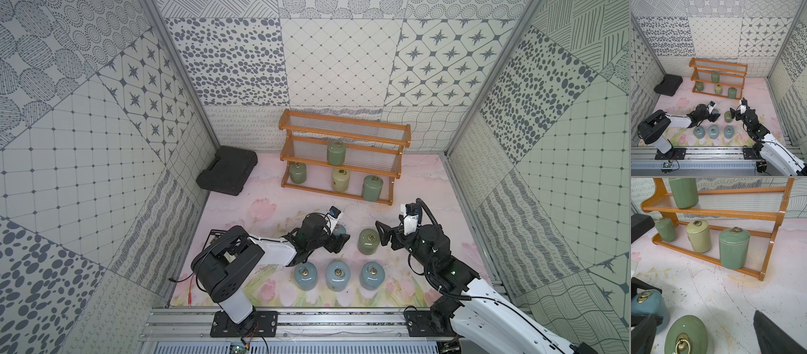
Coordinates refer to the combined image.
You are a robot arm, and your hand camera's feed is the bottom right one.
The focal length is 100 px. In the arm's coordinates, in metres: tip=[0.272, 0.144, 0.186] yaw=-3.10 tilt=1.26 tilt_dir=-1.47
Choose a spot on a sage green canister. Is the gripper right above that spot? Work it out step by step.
Sage green canister: at (687, 329)
Spot straight below the gripper: (720, 348)
Error right in the picture ≈ -0.047 m
Error up in the picture ≈ 0.015 m
Picture right, in the arm's axes = (cos(yaw), sin(yaw)) = (cos(-3.10), sin(-3.10)) = (-0.999, -0.042)
Picture up, in the arm's axes = (-sin(yaw), cos(yaw)) = (0.042, -0.999)
Move = error right × picture right + error up × picture up = -0.047 × (-0.999, -0.042) + 0.015 × (0.042, -0.999) = (0.048, -0.013) m
New position = tip + move = (0.272, 0.144) + (0.048, -0.013) = (0.320, 0.131) m
Distance to move = √(0.048² + (-0.013)²) = 0.050 m
Lined up (within 0.02 m)? 0.050 ≥ 0.02, so no
